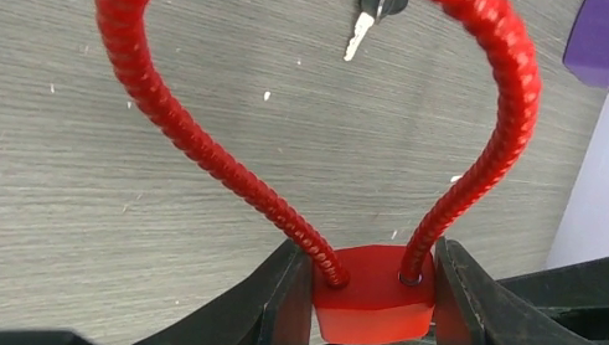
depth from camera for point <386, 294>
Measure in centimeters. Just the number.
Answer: 13.6
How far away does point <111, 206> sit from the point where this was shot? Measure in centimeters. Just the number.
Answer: 29.0
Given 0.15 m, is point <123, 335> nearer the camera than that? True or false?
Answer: false
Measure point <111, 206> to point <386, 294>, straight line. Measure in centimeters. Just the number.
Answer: 19.5
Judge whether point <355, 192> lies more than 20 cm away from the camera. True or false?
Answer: true
